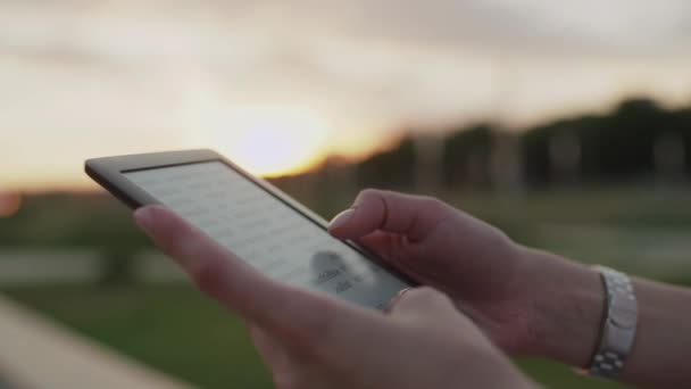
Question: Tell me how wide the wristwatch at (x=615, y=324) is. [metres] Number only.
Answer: 0.017

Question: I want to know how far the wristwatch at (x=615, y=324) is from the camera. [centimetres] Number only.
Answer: 72.6

